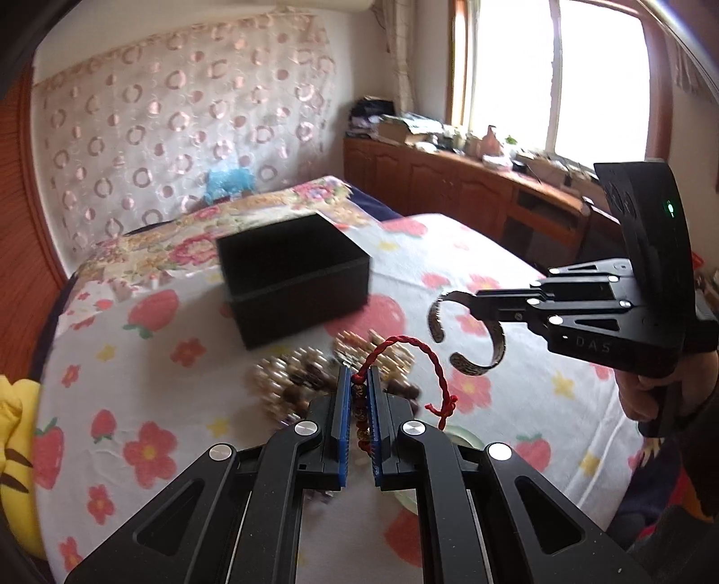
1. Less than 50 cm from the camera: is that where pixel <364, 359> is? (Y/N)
Y
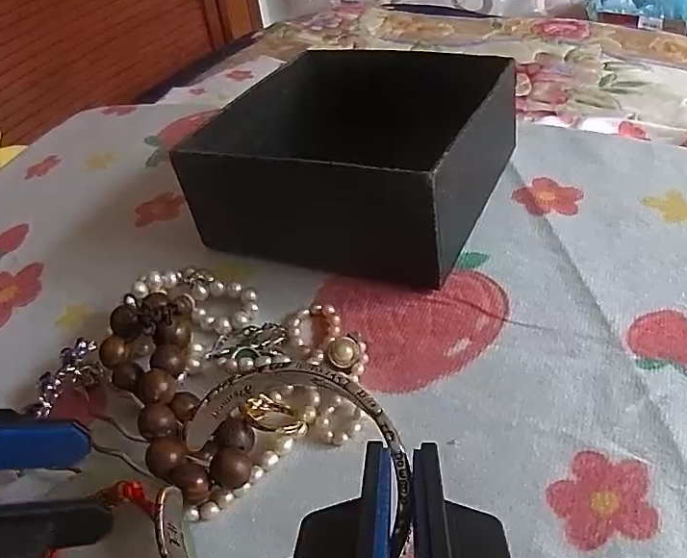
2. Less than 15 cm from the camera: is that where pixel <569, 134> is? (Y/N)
N
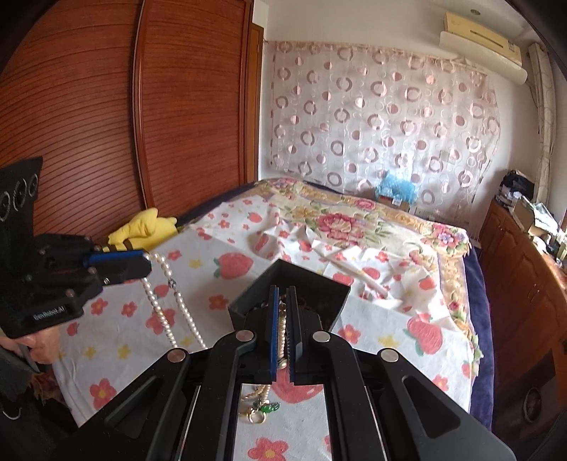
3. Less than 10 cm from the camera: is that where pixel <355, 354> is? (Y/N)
Y
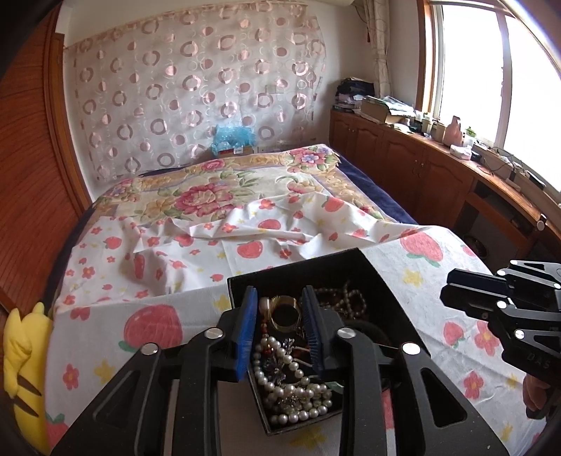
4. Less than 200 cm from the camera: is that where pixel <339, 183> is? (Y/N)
Y
